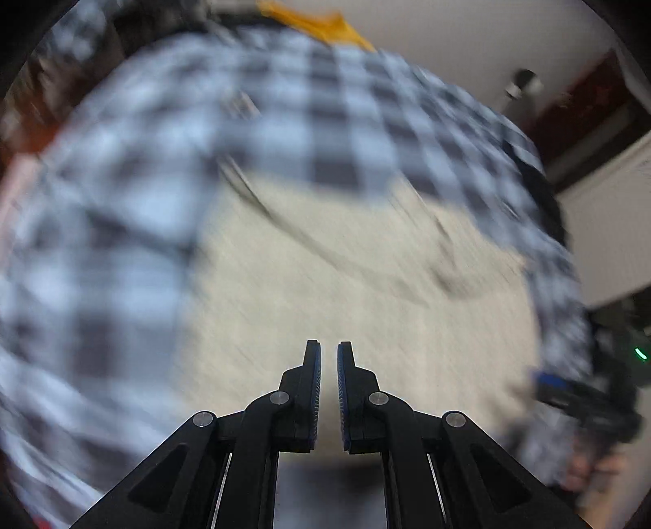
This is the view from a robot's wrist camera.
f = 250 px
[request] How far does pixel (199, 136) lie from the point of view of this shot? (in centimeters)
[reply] 27.3
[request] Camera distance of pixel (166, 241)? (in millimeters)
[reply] 217
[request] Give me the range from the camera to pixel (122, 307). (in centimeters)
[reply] 18.3
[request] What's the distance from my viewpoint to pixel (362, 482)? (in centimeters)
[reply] 20.3
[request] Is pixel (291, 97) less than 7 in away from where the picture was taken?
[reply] No
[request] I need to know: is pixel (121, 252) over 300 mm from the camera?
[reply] No
